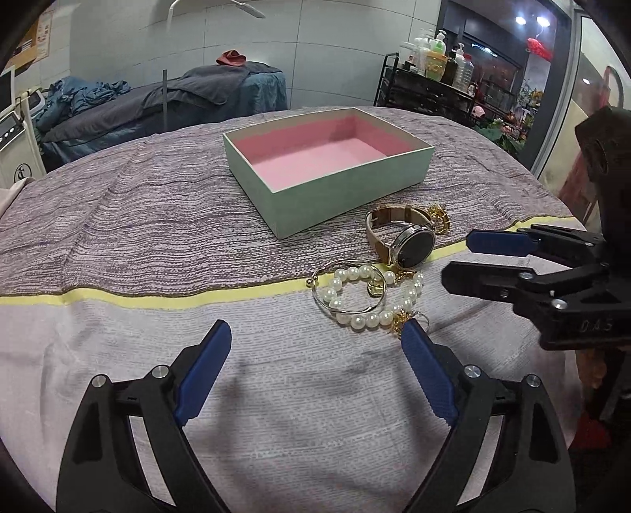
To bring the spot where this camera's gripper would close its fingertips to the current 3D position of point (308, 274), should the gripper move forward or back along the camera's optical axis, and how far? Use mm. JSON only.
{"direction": "forward", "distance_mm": 50}

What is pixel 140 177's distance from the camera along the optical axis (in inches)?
9.94

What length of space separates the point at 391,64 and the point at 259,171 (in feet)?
3.925

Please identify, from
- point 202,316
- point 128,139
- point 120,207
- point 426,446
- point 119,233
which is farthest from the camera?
point 128,139

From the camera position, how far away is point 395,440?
0.098 metres

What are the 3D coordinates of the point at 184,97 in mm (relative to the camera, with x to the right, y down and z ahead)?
(-444, -536, 609)

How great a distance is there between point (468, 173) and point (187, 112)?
33.48 inches

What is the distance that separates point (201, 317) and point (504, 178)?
558mm

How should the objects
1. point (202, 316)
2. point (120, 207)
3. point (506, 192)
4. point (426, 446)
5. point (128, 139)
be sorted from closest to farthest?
1. point (426, 446)
2. point (202, 316)
3. point (120, 207)
4. point (506, 192)
5. point (128, 139)

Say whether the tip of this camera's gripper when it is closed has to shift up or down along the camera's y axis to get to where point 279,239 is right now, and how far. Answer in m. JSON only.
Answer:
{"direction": "up", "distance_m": 0.048}

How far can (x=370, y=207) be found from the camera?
0.236m

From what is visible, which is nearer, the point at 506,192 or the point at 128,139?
the point at 506,192

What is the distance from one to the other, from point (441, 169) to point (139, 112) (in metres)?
1.018

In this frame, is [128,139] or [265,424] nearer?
[265,424]

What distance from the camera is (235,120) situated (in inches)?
16.09

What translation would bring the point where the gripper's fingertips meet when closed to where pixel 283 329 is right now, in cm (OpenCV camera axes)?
(-2.0, 1.2, 1.7)

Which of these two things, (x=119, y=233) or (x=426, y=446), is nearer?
(x=426, y=446)

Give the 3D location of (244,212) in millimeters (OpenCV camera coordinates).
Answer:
(-68, -41, 227)

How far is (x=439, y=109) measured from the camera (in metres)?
0.738

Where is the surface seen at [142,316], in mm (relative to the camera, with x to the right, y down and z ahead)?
(-123, 44, 137)

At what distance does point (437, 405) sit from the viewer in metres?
0.067

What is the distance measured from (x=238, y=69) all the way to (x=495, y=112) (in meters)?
4.698

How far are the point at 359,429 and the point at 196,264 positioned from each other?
16.3cm

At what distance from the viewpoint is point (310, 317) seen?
0.510 ft

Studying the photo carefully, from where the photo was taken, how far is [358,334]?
14.6 centimetres

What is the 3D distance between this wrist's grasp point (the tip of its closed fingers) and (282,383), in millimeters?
42

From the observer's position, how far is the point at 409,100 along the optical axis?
74.6 centimetres
